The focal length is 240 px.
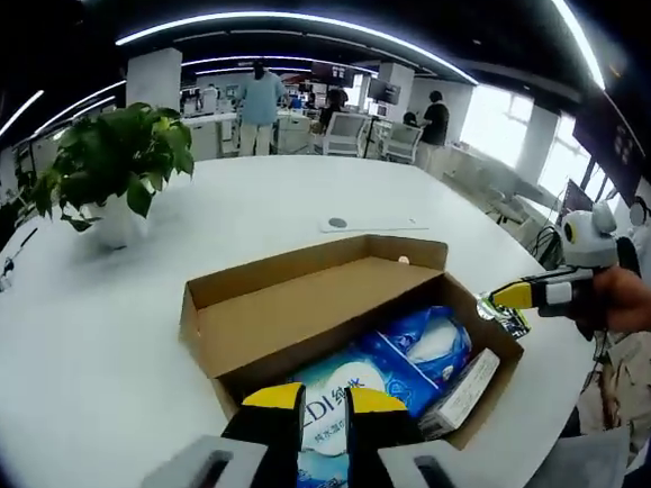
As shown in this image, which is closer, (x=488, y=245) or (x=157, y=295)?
(x=157, y=295)

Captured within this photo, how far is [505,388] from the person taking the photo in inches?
5.79

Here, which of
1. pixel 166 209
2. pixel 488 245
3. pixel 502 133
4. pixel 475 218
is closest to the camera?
pixel 166 209

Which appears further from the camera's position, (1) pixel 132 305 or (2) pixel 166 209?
(2) pixel 166 209

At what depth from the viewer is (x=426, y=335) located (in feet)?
0.780

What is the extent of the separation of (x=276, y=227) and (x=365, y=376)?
345mm

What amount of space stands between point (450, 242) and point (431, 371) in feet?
1.365

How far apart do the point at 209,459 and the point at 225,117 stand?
327.3cm

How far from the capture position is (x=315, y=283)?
0.303 metres

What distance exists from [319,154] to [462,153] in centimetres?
281.4

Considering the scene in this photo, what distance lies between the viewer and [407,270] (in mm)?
306

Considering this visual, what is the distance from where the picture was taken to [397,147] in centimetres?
288.0

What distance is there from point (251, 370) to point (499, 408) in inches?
12.91

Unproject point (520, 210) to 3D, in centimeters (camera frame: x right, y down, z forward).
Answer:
(221.4, -47.6, 203.0)

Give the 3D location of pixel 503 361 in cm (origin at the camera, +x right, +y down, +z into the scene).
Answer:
(22.0, 13.4, 20.3)

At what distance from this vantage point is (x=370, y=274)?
0.309 meters

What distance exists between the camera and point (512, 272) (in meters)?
0.485

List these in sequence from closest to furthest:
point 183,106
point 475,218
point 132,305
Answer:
point 132,305
point 475,218
point 183,106

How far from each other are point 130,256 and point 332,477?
48.0cm

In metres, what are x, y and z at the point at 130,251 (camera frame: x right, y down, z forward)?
(-0.391, -0.002, 0.360)

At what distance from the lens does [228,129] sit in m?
3.000

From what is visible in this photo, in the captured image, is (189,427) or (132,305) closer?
(189,427)

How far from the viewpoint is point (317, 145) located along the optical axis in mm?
2600
